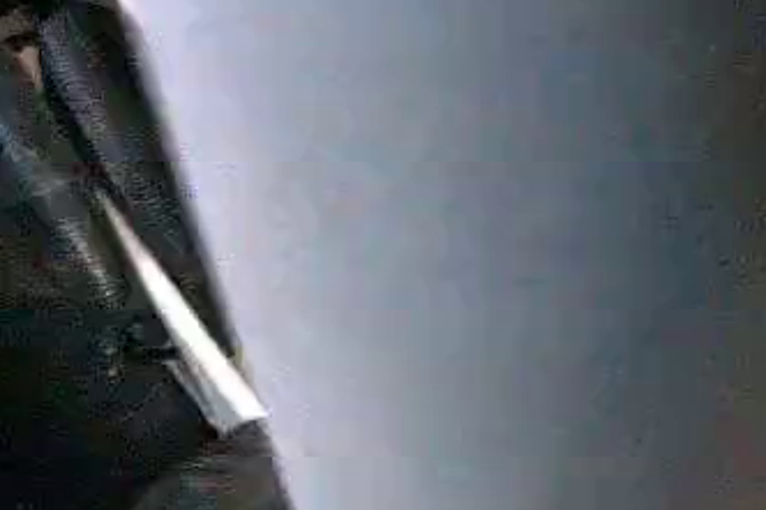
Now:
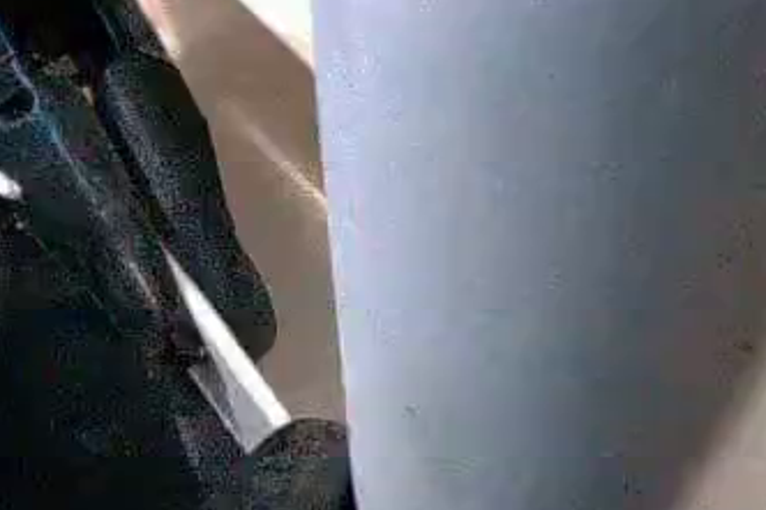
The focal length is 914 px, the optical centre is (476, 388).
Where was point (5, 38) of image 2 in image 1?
out of view
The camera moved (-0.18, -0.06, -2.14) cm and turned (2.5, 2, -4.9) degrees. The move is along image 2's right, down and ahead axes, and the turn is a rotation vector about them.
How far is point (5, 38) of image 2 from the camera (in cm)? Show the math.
Same point in image 1: out of view, so can't triangulate
Depth by eye: about 17.5 cm
